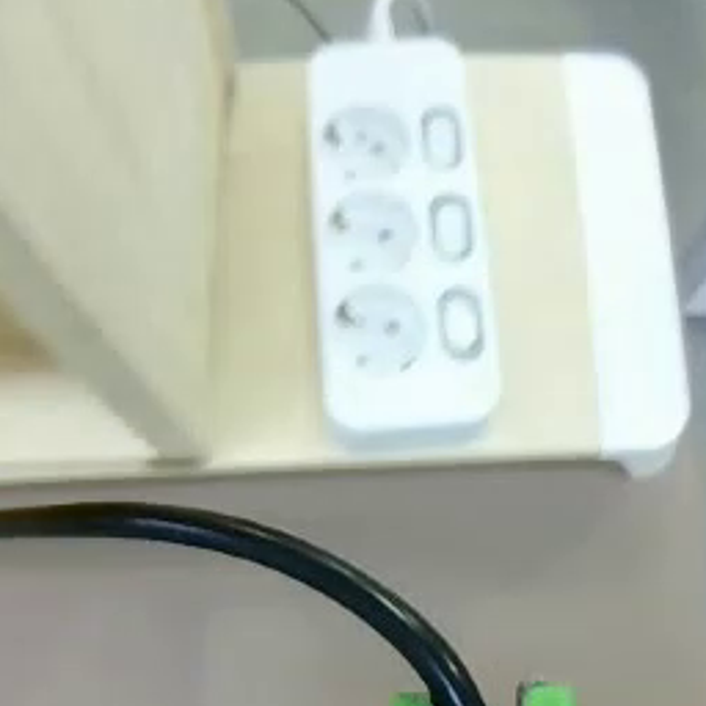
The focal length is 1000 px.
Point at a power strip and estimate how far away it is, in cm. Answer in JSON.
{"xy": [398, 241], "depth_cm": 39.6}
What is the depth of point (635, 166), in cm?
45.3
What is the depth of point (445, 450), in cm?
42.7
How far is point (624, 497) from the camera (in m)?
0.48
